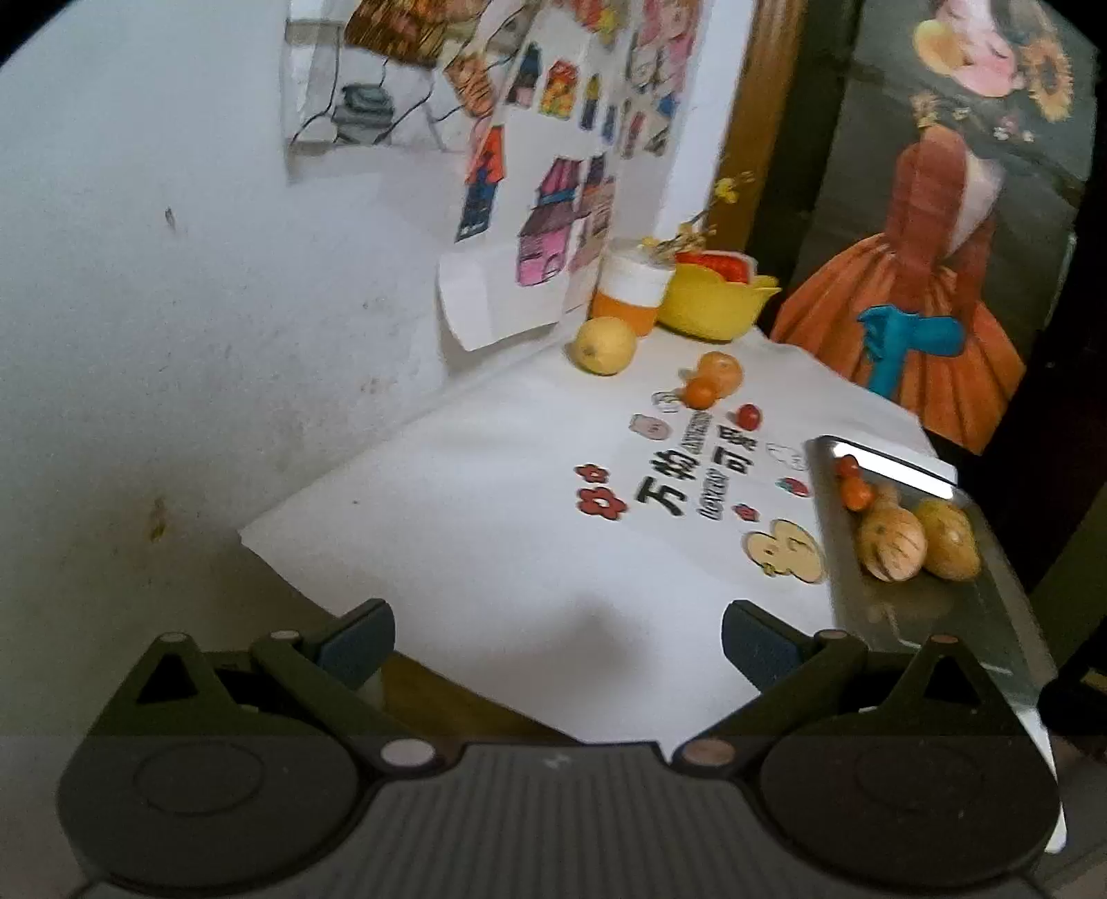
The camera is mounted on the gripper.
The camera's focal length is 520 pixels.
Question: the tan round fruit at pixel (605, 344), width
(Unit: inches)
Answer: 2.2

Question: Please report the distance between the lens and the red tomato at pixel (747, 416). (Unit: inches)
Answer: 17.4

